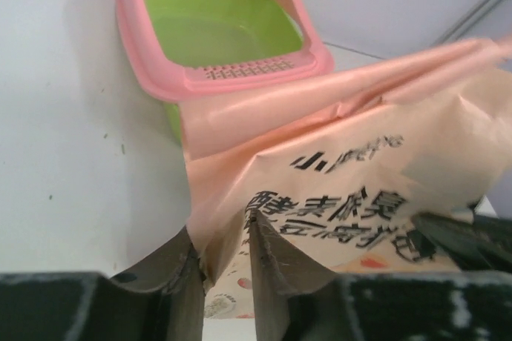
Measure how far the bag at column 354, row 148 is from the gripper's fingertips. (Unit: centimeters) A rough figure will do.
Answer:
~6 cm.
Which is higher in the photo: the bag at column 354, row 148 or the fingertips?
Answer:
The bag at column 354, row 148.
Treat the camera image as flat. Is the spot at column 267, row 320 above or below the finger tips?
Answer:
Below.
